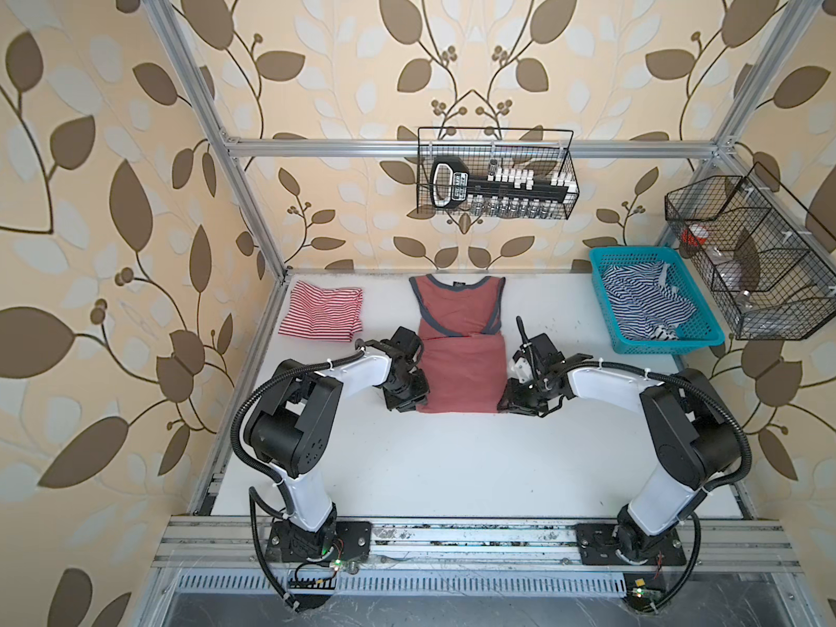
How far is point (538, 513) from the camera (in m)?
0.80
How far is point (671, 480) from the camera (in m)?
0.53
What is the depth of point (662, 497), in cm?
57.5
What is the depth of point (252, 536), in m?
0.75
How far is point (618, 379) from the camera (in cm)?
59.2
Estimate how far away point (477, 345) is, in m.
1.04
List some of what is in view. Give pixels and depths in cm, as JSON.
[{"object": "red white striped tank top", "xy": [313, 312], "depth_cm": 111.2}, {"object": "aluminium front rail", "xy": [398, 545], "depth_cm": 76.4}, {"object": "teal plastic basket", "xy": [650, 304], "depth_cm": 110.3}, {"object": "navy white striped tank top", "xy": [645, 304], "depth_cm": 110.6}]
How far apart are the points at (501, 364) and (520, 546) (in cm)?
40.2
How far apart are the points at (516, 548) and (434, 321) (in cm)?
57.9
